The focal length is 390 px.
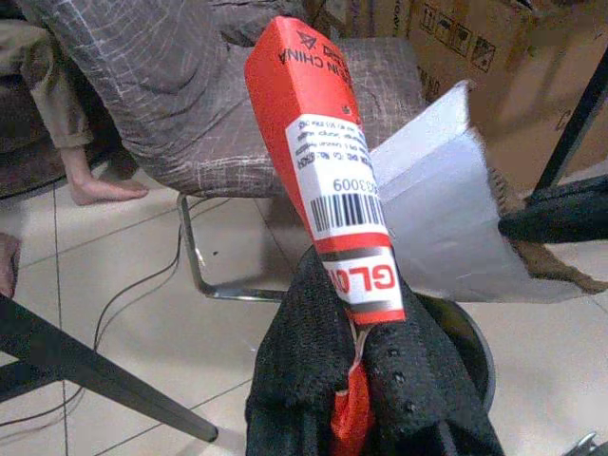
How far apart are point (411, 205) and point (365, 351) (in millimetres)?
199

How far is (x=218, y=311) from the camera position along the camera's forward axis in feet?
2.872

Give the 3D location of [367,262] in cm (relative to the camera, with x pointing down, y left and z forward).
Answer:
(0.6, -1.0, 6.4)

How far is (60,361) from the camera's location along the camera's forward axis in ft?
1.057

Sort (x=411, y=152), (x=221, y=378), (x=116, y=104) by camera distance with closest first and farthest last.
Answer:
(x=411, y=152) → (x=116, y=104) → (x=221, y=378)

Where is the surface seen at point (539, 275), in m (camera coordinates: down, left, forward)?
(0.030, -0.147, 0.245)

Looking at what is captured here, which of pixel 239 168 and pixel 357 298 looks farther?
pixel 239 168

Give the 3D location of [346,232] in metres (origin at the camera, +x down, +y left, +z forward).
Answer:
(0.001, -0.006, 0.064)

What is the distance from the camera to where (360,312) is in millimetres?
64

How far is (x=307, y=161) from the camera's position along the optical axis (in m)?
0.067

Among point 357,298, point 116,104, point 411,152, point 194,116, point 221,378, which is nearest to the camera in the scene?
point 357,298

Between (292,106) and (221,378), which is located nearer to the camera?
(292,106)

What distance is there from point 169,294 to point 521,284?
805mm

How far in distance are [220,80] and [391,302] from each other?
0.722m

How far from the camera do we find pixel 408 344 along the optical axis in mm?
61

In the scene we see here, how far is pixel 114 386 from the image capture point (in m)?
0.395

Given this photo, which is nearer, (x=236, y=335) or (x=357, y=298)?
(x=357, y=298)

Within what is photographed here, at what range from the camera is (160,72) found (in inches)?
22.24

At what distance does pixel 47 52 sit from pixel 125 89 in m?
0.584

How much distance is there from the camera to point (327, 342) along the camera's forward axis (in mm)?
62

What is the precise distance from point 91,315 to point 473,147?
92.4 centimetres

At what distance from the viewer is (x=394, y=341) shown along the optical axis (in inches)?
2.41

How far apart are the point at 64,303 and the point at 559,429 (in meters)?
1.063
